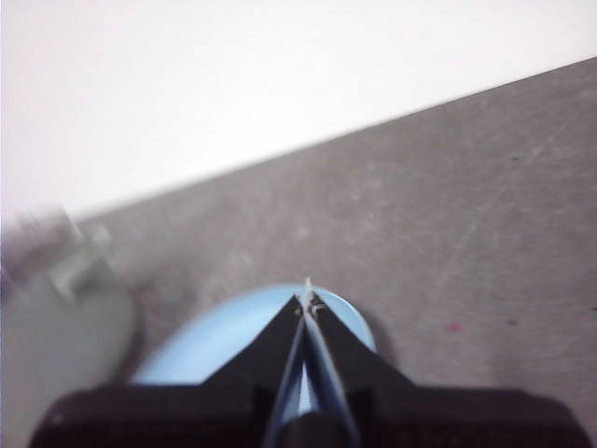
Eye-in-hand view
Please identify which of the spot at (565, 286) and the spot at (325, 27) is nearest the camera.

The spot at (565, 286)

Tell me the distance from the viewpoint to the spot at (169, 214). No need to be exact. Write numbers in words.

Seventy-seven centimetres

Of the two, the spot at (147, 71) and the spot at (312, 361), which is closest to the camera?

The spot at (312, 361)

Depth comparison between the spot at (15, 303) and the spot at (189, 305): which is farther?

The spot at (189, 305)

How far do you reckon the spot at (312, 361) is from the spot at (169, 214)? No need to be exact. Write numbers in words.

Seventy-two centimetres

